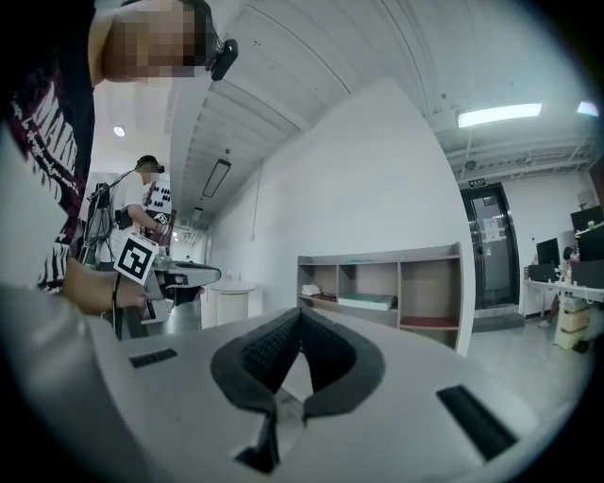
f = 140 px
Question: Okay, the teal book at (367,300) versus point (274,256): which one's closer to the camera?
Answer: the teal book at (367,300)

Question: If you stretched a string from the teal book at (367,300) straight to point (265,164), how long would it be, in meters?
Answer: About 2.1 meters apart.

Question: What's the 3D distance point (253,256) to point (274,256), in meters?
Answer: roughly 0.5 meters

